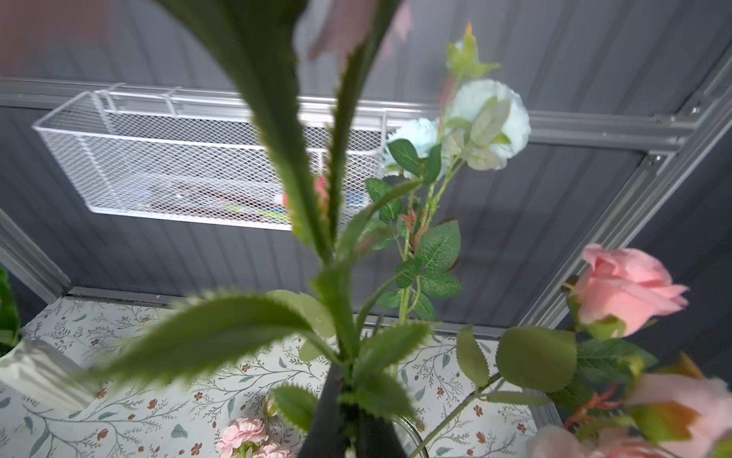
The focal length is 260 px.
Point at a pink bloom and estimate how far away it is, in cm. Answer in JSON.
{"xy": [626, 287], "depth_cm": 15.8}
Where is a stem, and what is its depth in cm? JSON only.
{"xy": [476, 393], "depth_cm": 22.4}
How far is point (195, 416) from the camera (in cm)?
47.1
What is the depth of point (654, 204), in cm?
35.3
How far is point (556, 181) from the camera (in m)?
0.393
